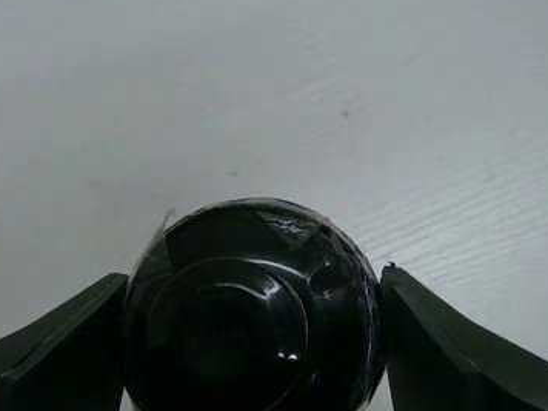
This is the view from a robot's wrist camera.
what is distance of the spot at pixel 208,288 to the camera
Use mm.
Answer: 116 millimetres.
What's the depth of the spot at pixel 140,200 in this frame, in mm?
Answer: 279 millimetres.
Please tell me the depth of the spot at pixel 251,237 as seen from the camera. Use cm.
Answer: 12.2 centimetres.
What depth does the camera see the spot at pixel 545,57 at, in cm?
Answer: 28.0 centimetres.
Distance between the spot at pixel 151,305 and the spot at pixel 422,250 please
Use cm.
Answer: 16.7 centimetres.
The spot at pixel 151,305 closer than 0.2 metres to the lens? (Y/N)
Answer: Y.
